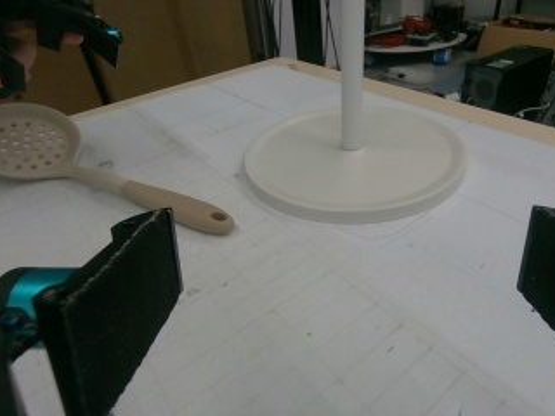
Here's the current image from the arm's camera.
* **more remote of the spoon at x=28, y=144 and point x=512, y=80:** point x=512, y=80
